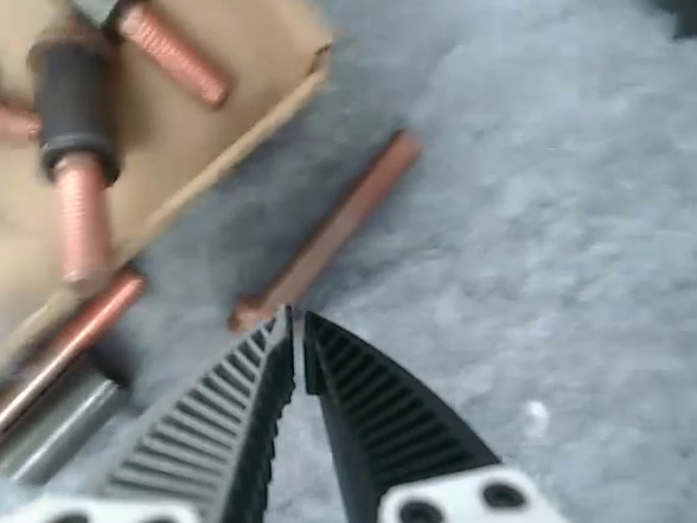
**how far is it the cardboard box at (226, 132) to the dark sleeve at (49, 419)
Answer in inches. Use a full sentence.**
As the crow flies, the cardboard box at (226, 132) to the dark sleeve at (49, 419) is 3.5 inches.

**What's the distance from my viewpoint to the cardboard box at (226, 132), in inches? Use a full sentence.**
Measured from the camera, the cardboard box at (226, 132) is 5.8 inches away.

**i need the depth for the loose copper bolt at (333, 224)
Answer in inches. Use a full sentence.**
Seen from the camera, the loose copper bolt at (333, 224) lies at a depth of 5.8 inches.

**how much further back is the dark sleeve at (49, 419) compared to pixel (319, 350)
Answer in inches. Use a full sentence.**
The distance from the camera to the dark sleeve at (49, 419) exceeds that to pixel (319, 350) by 1.1 inches.

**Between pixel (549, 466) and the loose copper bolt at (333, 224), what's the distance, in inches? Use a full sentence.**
The Euclidean distance from pixel (549, 466) to the loose copper bolt at (333, 224) measures 3.9 inches.

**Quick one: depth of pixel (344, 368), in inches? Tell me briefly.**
The distance from the camera to pixel (344, 368) is 4.2 inches.

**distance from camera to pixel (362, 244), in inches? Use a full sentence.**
From where the picture was taken, pixel (362, 244) is about 6.0 inches away.

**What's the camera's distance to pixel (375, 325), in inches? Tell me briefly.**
Along the camera's viewing axis, pixel (375, 325) is 6.1 inches out.

